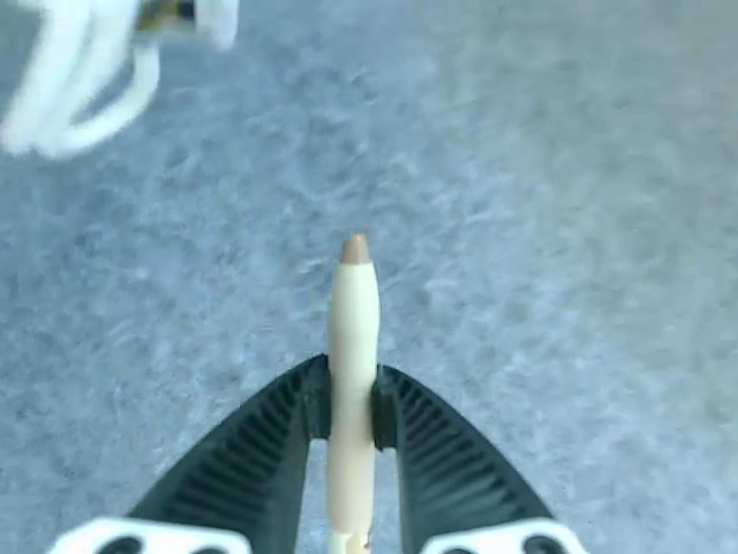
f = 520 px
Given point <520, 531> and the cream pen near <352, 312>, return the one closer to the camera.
Checking point <520, 531> against the cream pen near <352, 312>, the one with less depth is point <520, 531>.
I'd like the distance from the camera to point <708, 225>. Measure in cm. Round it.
The estimated depth of point <708, 225> from the camera is 24 cm.
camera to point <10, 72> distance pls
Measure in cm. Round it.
The estimated depth of point <10, 72> from the camera is 20 cm.
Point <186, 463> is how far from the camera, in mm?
Point <186, 463> sits 90 mm from the camera.
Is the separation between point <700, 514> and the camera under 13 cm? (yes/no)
no
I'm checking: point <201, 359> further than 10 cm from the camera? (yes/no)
yes
